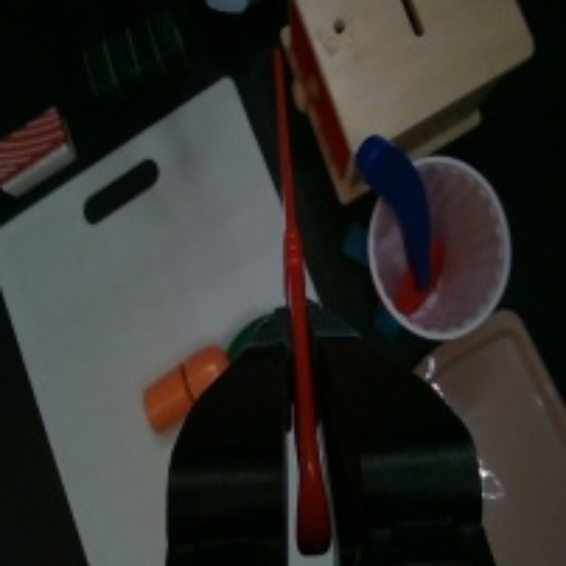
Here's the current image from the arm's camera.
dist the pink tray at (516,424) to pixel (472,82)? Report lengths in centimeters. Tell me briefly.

22.7 centimetres

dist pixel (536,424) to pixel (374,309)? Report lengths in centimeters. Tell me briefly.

16.0 centimetres

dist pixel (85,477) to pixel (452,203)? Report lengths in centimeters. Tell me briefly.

37.4 centimetres

